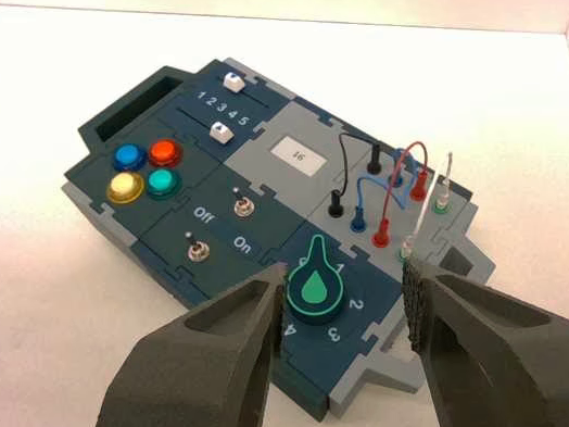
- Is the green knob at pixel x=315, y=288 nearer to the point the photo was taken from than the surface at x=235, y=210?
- yep
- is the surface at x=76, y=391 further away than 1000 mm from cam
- nope
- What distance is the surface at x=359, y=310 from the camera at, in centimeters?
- Somewhere near 34.9 cm.
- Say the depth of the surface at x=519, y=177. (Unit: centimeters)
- The camera is 49.7 cm from the surface at x=519, y=177.
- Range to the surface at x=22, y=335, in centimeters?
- Roughly 45.4 cm from the viewpoint.
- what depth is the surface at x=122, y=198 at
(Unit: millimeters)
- The camera is 415 mm from the surface at x=122, y=198.
